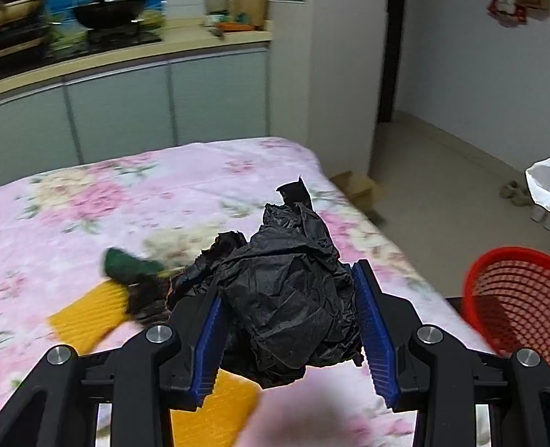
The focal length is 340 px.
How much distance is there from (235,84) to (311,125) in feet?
1.076

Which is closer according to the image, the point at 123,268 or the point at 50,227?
the point at 123,268

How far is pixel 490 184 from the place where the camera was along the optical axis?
1.715m

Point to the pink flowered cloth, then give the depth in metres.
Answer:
[14, 263], 0.311 metres

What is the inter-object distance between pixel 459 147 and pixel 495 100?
0.438 meters

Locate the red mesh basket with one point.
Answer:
(535,313)

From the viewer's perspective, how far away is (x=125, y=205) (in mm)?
405

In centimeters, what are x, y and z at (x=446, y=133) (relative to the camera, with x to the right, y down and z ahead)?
(119.6, -60.7, 210.9)

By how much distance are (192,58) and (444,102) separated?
1779mm

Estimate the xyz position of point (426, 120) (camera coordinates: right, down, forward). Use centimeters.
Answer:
(110.4, -73.2, 223.3)

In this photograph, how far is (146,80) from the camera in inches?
39.75

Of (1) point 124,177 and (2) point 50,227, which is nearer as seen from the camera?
(2) point 50,227

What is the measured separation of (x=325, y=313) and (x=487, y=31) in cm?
221.1

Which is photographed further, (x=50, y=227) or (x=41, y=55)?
(x=41, y=55)

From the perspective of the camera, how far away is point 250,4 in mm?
1086

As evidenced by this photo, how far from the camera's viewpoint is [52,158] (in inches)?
38.80

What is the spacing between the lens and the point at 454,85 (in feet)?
6.251

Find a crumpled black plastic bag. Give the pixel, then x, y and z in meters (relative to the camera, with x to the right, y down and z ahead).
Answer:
(291, 296), at (0.005, 0.020, 0.093)

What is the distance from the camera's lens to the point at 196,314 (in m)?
0.089

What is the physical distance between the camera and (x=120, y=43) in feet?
3.357
